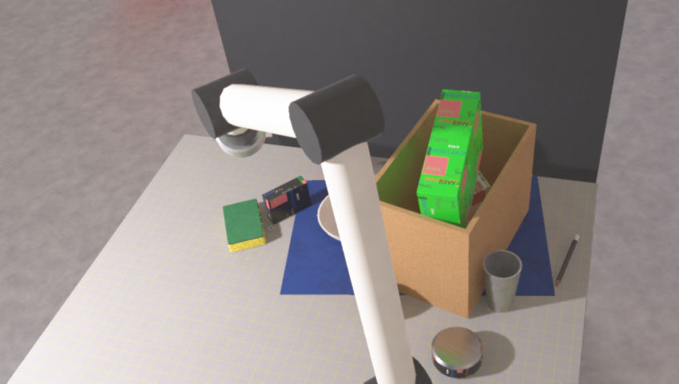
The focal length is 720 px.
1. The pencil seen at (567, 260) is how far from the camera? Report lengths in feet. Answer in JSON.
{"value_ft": 4.4}
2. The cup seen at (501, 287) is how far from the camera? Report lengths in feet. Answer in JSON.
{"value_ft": 4.0}
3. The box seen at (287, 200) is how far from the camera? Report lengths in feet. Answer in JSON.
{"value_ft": 4.9}
